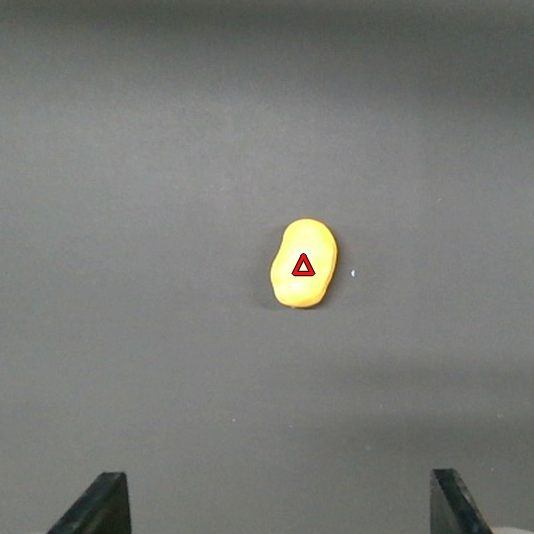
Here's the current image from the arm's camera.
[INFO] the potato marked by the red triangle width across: 0.063m
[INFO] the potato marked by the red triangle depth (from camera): 0.530m
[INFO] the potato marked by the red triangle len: 0.094m
